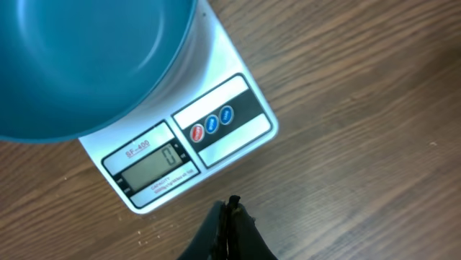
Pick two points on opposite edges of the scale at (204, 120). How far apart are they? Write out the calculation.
Physical span ≈ 15.1 cm
Edge pixels: (90, 158), (244, 64)
Span in pixels = √((244 - 90)² + (158 - 64)²) = 180 px
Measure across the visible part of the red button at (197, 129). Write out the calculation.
Physical span ≈ 1.5 cm
Edge pixels: (197, 123), (197, 141)
Span in pixels = 141 - 123 = 18 px
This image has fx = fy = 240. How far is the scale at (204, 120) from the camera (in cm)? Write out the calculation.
Depth = focal length · physical span / span in pixels = 240 · 15.1 / 180 = 20.1 cm
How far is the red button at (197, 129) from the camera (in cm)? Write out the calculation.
Depth = focal length · physical span / span in pixels = 240 · 1.5 / 18 = 20.0 cm
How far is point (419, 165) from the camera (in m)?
0.212
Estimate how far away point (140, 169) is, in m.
0.200
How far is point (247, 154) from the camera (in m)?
0.216
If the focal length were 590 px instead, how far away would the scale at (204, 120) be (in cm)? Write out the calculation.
Depth = focal length · physical span / span in pixels = 590 · 15.1 / 180 = 49.5 cm
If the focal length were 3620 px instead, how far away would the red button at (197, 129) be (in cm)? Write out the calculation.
Depth = focal length · physical span / span in pixels = 3620 · 1.5 / 18 = 301.7 cm
